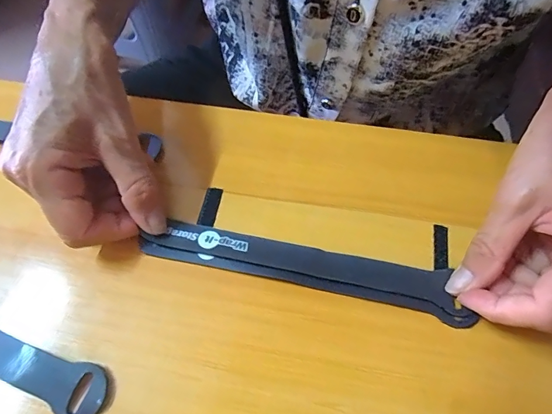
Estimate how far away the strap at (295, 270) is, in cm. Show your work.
Endpoints: (140, 236), (479, 317)
True span ≈ 20.6 cm
Span in pixels = √((479 − 140)² + (317 − 236)²) = 349 px
Focal length ≈ 390 px
Depth = focal length × true span ÷ span in pixels = 390 × 20.6 ÷ 349 = 23.0 cm
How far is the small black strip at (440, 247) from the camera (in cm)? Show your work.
Endpoints: (440, 225), (441, 269)
True span ≈ 2.7 cm
Span in pixels = √((441 − 440)² + (269 − 225)²) = 44 px
Depth = focal length × true span ÷ span in pixels = 390 × 2.7 ÷ 44 = 23.9 cm
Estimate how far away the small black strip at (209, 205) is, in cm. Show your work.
Endpoints: (215, 188), (204, 225)
True span ≈ 2.5 cm
Span in pixels = √((215 − 204)² + (225 − 188)²) = 39 px
Depth = focal length × true span ÷ span in pixels = 390 × 2.5 ÷ 39 = 25.0 cm
